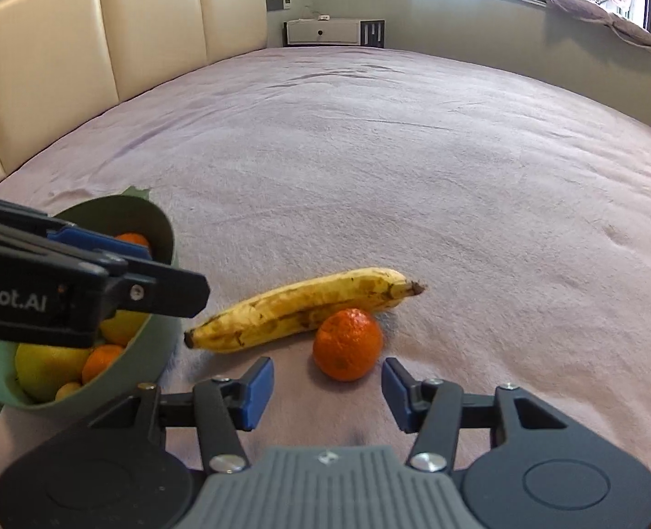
less depth (the surface at [472, 402] vs the surface at [225, 98]) = surface at [472, 402]
farther from lens, the surface at [403, 338] or the surface at [339, 454] = surface at [403, 338]
the surface at [558, 119] z distance from camera (cm) = 65
shallower of the surface at [222, 337] and the surface at [446, 152] = surface at [222, 337]
the surface at [558, 119] → the surface at [339, 454] length (cm) = 91
